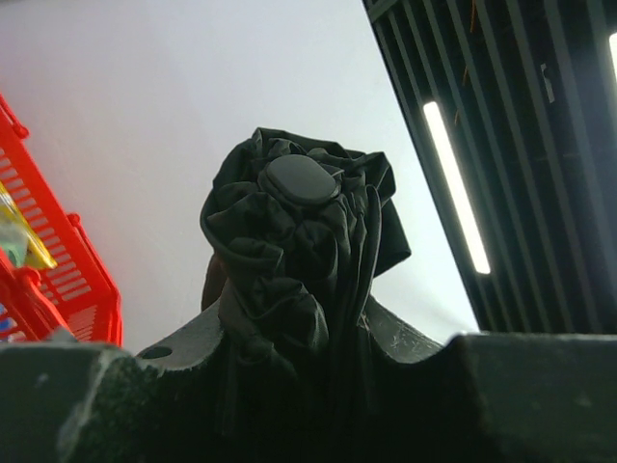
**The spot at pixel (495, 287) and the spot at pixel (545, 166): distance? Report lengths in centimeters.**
96.8 cm

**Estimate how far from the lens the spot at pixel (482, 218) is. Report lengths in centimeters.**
231.3 cm

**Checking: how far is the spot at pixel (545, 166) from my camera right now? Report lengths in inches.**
73.8 in

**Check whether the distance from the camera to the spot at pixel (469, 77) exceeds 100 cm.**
Yep

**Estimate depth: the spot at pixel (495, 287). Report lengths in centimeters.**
253.7 cm

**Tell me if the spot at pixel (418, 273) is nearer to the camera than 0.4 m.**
Nope

